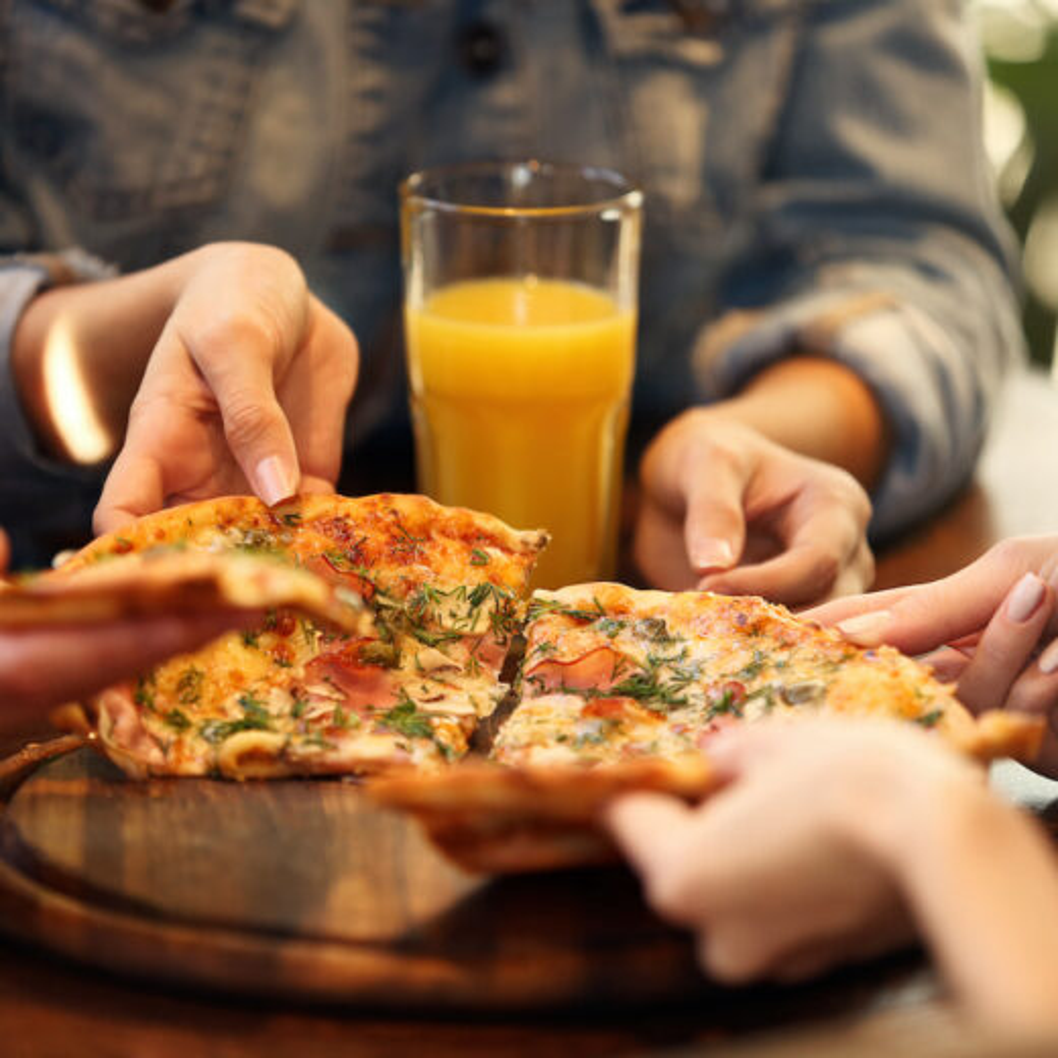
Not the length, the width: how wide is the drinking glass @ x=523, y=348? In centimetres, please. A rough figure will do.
8 cm
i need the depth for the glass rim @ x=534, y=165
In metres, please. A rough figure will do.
0.74 m
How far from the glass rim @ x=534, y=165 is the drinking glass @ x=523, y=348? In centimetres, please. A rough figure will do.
7 cm
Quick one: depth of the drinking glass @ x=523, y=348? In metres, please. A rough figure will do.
0.71 m
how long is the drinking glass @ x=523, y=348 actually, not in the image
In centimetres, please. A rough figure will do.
14 cm
